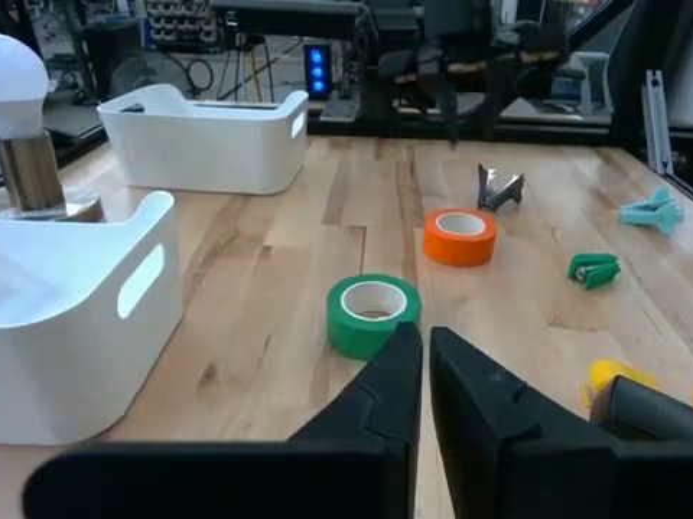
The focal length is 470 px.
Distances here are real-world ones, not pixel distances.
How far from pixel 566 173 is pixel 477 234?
272 millimetres

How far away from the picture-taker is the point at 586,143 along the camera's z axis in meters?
0.669

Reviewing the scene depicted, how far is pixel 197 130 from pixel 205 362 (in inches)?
10.49

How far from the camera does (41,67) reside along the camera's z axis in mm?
399

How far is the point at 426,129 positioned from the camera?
0.683 metres

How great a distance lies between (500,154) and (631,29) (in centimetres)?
24.6

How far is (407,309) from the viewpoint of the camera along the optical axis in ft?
0.964

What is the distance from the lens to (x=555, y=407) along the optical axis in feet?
0.215

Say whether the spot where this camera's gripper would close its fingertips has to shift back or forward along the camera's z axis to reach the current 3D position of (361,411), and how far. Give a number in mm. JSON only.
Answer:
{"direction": "back", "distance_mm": 42}

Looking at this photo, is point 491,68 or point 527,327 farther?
point 491,68

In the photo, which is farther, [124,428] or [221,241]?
[221,241]

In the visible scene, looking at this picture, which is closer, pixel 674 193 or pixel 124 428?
pixel 124 428

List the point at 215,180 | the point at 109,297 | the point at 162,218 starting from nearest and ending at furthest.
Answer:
1. the point at 109,297
2. the point at 162,218
3. the point at 215,180

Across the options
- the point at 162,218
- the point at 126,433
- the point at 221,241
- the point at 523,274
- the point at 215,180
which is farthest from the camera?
the point at 215,180

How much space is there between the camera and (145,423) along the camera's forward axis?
250mm

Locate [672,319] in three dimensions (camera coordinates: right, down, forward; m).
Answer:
(0.236, 0.043, 0.319)

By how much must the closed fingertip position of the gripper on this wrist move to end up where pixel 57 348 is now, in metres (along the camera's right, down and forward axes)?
(-0.140, 0.017, 0.097)

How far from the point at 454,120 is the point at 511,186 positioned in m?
0.093

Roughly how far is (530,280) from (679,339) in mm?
109

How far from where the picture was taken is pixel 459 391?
76 mm

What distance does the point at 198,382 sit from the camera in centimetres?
27.5

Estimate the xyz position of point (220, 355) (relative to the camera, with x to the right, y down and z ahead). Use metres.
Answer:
(-0.077, 0.059, 0.294)

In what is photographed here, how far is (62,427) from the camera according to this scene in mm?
230

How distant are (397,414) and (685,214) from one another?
54.5 cm

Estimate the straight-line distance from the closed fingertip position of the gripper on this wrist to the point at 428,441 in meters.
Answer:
0.148

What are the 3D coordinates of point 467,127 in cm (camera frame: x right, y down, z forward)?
(17.6, -19.3, 67.1)

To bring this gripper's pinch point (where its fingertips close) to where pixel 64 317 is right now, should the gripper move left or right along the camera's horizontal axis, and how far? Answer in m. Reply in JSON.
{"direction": "left", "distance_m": 0.134}
